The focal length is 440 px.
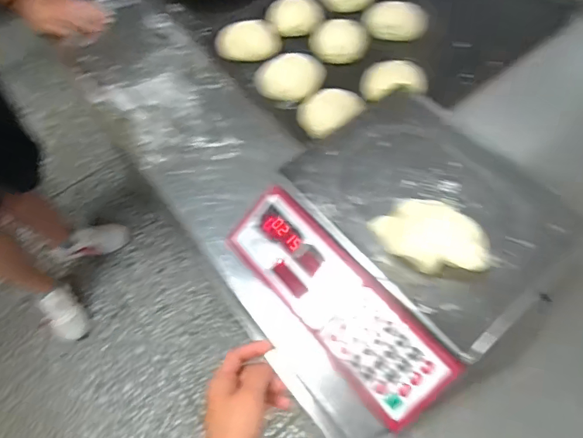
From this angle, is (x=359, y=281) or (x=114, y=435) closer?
(x=359, y=281)

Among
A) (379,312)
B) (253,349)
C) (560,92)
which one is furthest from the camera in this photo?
(560,92)

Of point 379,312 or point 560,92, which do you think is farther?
point 560,92

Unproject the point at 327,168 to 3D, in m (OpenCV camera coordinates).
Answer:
(0.043, -0.061, 0.535)

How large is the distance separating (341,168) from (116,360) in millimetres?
1096

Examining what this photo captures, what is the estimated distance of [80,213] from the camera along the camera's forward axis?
1.568 meters

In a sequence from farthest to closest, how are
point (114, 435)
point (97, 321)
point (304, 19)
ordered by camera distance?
point (97, 321) → point (114, 435) → point (304, 19)

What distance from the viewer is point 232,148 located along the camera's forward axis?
68.9cm

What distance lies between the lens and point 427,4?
2.827ft

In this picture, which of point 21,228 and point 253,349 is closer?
point 253,349

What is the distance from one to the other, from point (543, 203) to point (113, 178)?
151.3cm

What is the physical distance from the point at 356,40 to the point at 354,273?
1.538 ft

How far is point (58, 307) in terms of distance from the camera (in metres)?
1.350

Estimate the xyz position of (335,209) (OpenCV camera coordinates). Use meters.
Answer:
(0.050, -0.011, 0.504)

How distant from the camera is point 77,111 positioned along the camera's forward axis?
1916mm

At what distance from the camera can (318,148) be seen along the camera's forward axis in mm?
550

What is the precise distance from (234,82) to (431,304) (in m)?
0.525

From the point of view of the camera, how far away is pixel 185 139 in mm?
719

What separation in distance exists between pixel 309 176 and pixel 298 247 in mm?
87

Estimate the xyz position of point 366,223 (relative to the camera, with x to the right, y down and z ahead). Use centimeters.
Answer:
(8.3, 0.5, 49.2)

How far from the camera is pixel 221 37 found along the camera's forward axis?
0.789 m

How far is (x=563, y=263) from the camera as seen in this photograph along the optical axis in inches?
17.90

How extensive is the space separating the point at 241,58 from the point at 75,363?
3.462 ft
